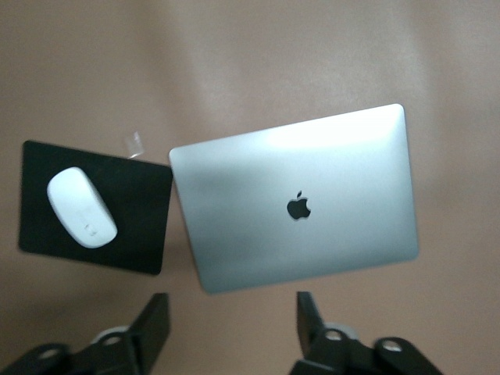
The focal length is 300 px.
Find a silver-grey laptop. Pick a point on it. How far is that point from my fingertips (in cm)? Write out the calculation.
Where the fingertips would meet: at (233, 305), depth ≈ 16.4 cm
Silver-grey laptop: at (305, 199), depth ≈ 40.2 cm
Ahead = object depth − fingertip depth = 40.2 − 16.4 = 23.8 cm
Right of the fingertips ≈ 8.0 cm
Down from the fingertips ≈ -5.1 cm
Total distance = √(ahead² + right² + down²) = √(23.8² + 8.0² + (-5.1)²) = 25.6 cm
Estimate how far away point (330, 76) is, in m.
0.378
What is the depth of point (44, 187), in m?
0.413
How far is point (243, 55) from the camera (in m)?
0.376
